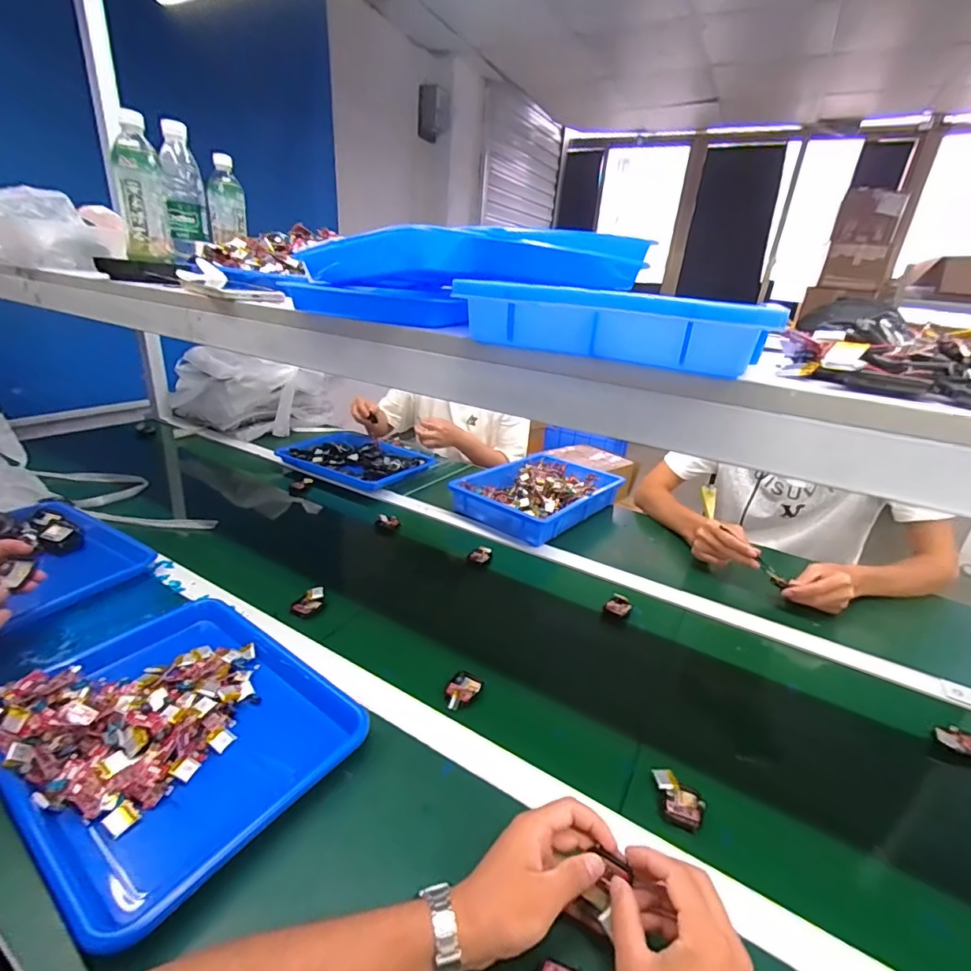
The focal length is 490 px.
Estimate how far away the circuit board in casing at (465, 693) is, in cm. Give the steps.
Endpoints: (458, 672), (458, 710)
Actual size ≈ 4.6 cm
Size in the image = 710 − 672 = 38 px
Depth = focal length × actual size / size in the image = 490 × 4.6 / 38 = 59.3 cm
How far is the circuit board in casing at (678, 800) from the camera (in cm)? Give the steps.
Endpoints: (651, 771), (704, 816)
Actual size ≈ 6.9 cm
Size in the image = √((704 − 651)² + (816 − 771)²) = 70 px
Depth = focal length × actual size / size in the image = 490 × 6.9 / 70 = 48.3 cm
